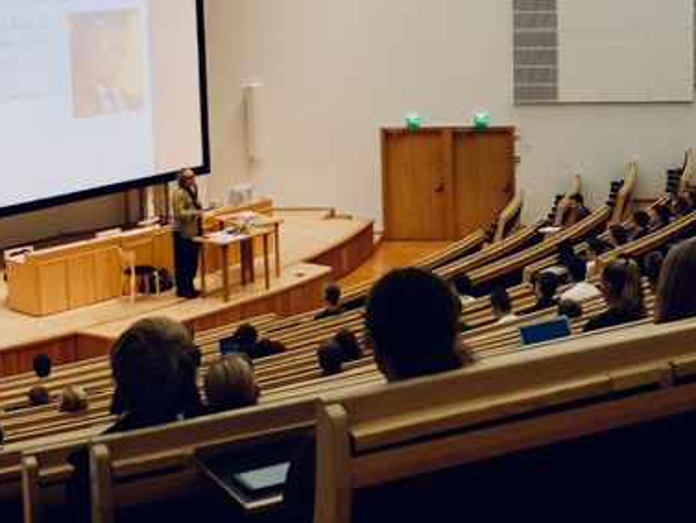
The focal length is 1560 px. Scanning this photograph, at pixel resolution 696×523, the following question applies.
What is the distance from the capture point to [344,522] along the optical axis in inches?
89.4

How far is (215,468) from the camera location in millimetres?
2906

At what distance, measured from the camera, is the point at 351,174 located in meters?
14.7

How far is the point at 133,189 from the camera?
13691 millimetres

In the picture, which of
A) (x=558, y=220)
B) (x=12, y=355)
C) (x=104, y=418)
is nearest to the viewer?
(x=104, y=418)

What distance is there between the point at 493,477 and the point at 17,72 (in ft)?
34.1

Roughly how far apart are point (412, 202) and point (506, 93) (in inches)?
52.9

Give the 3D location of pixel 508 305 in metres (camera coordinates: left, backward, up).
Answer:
(-0.74, -7.17, -0.21)

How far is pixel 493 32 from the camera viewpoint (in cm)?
1427

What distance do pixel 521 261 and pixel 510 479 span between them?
313 inches

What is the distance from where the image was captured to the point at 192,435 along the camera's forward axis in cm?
316

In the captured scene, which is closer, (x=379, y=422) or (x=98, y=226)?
(x=379, y=422)

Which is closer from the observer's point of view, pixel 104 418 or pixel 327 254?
pixel 104 418

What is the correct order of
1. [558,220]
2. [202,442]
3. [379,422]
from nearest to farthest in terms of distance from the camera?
[379,422]
[202,442]
[558,220]

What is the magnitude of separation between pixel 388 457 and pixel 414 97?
486 inches

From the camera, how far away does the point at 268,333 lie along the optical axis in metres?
8.79

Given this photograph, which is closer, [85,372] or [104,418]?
[104,418]

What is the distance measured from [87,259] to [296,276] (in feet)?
5.37

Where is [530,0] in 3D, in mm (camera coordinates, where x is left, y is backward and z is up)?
(-1666, -14141, 2387)

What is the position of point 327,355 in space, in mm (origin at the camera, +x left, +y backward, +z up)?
(66, -5395, -322)

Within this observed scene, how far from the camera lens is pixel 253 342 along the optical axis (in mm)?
7317

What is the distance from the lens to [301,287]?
12.3 metres

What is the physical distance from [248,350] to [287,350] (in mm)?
577
